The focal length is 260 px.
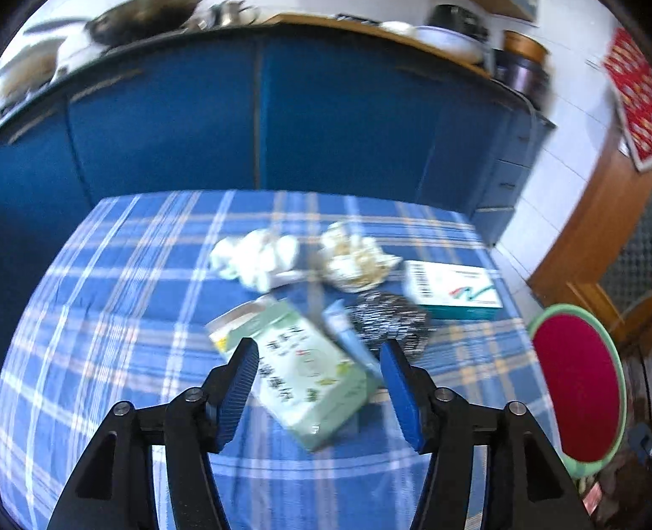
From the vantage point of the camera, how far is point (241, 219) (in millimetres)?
274

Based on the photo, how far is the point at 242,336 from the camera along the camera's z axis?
0.487 feet

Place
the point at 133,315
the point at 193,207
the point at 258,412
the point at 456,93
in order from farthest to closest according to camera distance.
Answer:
the point at 456,93
the point at 193,207
the point at 133,315
the point at 258,412

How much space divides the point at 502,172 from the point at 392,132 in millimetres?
627

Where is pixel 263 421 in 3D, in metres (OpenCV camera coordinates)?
(-0.038, 0.096, 0.137)

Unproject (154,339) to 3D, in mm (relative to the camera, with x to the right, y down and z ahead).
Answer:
(-133, 57, 164)

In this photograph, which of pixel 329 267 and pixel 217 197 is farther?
pixel 217 197

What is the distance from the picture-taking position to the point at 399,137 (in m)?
0.580

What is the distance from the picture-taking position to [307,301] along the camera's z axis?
0.676ft

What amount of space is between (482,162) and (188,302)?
3.144ft

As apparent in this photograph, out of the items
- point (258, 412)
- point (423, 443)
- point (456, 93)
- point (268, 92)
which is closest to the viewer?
point (423, 443)

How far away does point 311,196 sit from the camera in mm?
318

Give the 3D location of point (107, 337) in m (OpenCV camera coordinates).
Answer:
(-0.183, 0.059, 0.154)

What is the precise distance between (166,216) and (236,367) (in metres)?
0.261

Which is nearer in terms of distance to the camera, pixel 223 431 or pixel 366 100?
pixel 223 431

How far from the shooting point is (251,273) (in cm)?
18.2

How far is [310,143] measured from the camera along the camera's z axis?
51.2 centimetres

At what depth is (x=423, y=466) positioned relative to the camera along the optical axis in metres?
0.119

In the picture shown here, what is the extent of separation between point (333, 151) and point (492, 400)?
546 millimetres

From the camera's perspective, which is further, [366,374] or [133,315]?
[133,315]

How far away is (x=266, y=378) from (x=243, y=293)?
9.0 cm

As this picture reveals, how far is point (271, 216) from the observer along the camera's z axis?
0.282 metres

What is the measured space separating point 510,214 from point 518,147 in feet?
1.412
